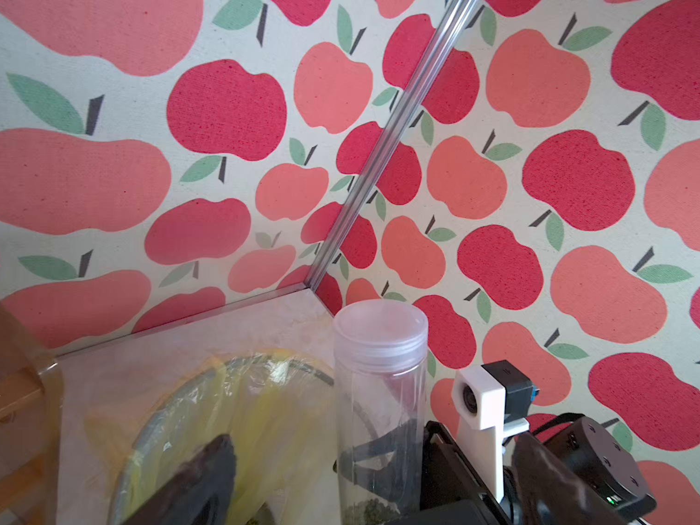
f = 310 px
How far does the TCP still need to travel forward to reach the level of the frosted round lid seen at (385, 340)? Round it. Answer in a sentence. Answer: The remaining forward travel before the fingers are even with the frosted round lid seen at (385, 340) is 7 centimeters.
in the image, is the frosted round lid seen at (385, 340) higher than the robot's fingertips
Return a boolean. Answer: True.
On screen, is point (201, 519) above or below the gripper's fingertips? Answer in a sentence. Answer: In the shot, point (201, 519) is below the gripper's fingertips.
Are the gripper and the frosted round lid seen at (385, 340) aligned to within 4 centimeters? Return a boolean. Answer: true
